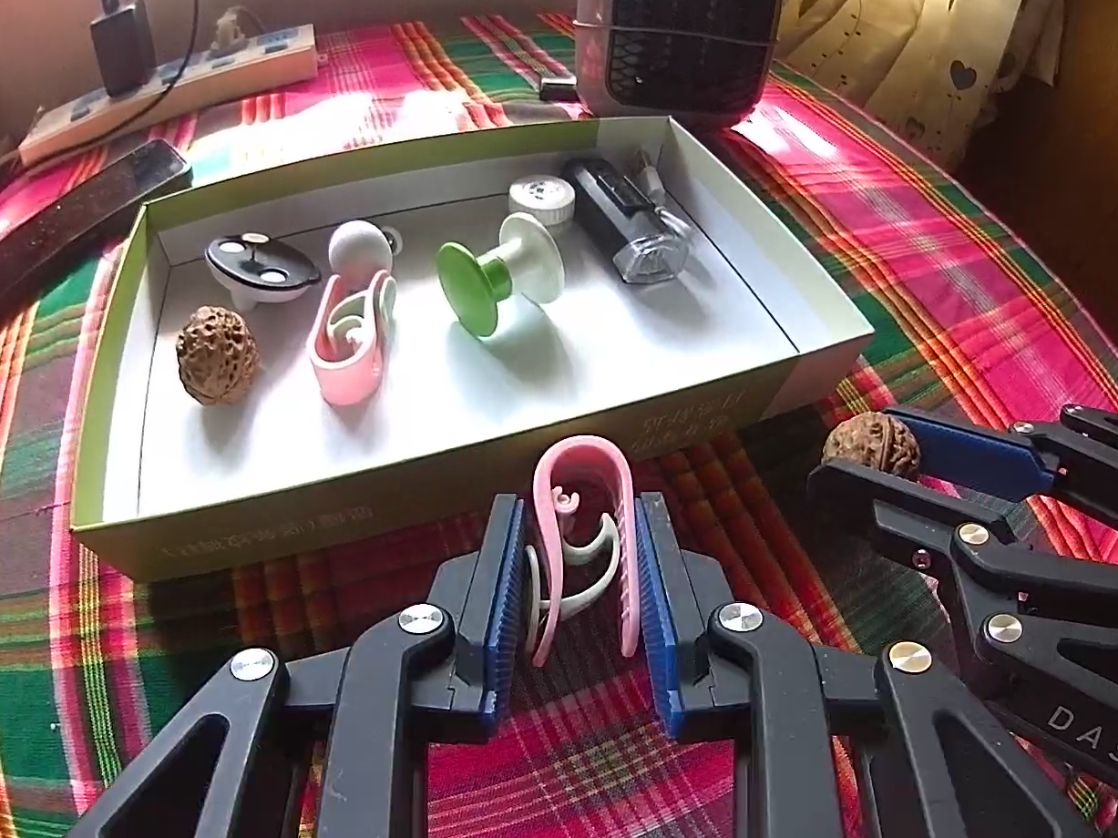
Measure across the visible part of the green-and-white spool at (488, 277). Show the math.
Real size ~ 4.1 cm
Edge pixels: (447, 300), (554, 241)
Size in the image = sqrt((554 - 447)**2 + (300 - 241)**2) = 122 px
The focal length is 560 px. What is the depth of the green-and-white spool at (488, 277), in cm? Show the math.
Distance from the camera = focal length * real size / size in the image = 560 * 4.1 / 122 = 18.8 cm
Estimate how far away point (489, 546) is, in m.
0.098
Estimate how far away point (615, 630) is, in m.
0.135
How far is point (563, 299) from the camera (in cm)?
20.7
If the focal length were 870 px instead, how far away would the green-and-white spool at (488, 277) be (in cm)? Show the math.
Distance from the camera = focal length * real size / size in the image = 870 * 4.1 / 122 = 29.2 cm
